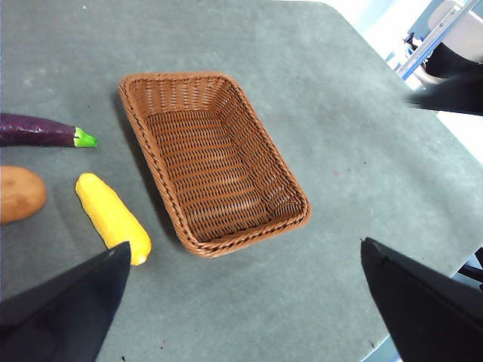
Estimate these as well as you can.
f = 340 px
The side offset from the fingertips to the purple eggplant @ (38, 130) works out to 26.2cm to the left.
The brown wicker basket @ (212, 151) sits 42.6cm from the gripper's fingertips.
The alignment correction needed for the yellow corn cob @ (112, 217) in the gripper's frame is 15.3cm to the left and 10.3cm down.
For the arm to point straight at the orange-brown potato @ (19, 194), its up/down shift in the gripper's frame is 6.7cm down.
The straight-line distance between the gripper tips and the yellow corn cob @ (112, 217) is 30.0cm.
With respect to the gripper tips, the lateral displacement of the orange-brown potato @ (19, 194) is 23.8cm to the left.
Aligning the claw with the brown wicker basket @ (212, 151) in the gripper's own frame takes 5.6cm to the left and 7.5cm down.
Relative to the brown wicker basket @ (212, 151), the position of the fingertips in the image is lower.
